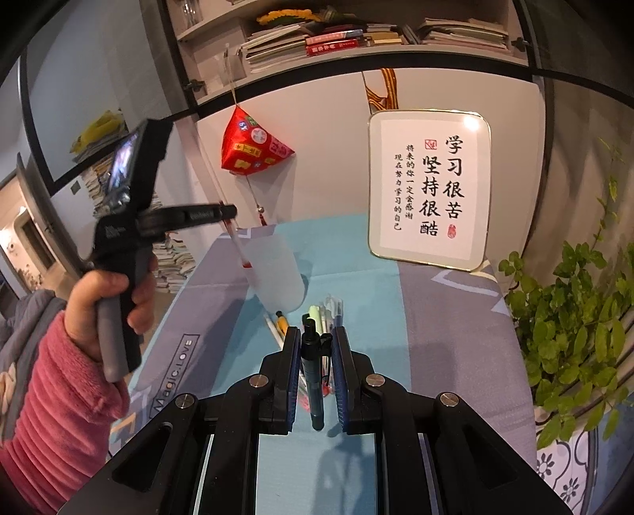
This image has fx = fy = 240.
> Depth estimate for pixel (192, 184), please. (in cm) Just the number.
69.6
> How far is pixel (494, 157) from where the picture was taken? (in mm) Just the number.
501
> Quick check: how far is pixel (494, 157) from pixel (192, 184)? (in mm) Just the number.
934
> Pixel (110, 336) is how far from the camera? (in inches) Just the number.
5.3
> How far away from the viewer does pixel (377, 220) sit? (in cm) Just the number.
38.2
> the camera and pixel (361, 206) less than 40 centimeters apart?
no
